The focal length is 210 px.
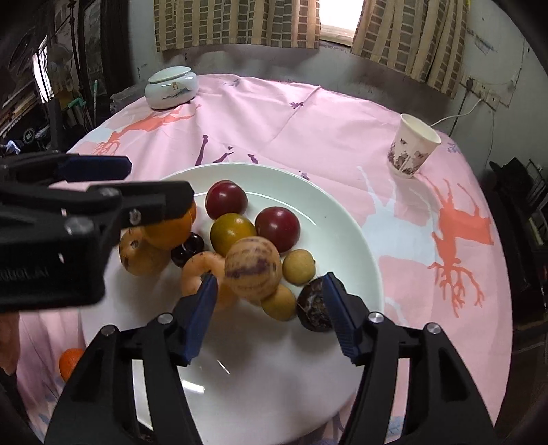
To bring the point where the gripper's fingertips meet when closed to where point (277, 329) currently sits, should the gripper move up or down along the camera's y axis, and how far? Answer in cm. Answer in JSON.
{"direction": "down", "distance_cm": 4.6}

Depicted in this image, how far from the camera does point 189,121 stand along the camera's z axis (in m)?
0.35

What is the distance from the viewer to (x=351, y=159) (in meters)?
0.29

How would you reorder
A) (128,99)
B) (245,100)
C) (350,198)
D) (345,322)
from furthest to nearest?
(128,99)
(245,100)
(350,198)
(345,322)

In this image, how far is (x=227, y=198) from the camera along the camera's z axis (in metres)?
0.18

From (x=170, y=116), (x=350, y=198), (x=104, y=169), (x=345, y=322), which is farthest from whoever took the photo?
(x=170, y=116)

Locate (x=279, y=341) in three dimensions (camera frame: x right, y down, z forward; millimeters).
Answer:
(6, 90, 143)

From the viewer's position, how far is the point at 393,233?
0.21m

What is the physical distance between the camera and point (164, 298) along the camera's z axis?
156 mm

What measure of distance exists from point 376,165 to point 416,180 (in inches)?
2.77

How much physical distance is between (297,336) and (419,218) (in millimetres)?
204

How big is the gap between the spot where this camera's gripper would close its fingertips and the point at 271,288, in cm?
0.5

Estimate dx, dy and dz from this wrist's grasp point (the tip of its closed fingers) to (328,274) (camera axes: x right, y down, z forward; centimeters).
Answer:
(3.1, -0.8, -1.6)

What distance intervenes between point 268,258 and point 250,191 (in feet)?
0.35

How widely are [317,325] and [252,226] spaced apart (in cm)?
9.1

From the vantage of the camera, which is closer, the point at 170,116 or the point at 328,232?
the point at 328,232

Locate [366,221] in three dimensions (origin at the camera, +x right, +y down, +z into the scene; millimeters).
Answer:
(105, -2, 216)

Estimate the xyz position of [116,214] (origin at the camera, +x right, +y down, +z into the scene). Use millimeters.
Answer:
(-56, -3, 61)

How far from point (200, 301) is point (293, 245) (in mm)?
99

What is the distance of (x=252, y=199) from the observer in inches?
8.42

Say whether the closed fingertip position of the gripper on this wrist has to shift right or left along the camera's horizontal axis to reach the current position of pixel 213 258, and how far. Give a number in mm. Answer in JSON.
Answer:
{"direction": "left", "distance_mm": 43}

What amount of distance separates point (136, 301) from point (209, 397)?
0.338ft

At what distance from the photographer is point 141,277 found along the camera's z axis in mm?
164

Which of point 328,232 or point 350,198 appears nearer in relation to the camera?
point 328,232

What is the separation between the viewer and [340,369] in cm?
12.6

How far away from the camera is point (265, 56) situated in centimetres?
78.9

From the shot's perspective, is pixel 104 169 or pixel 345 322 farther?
pixel 104 169
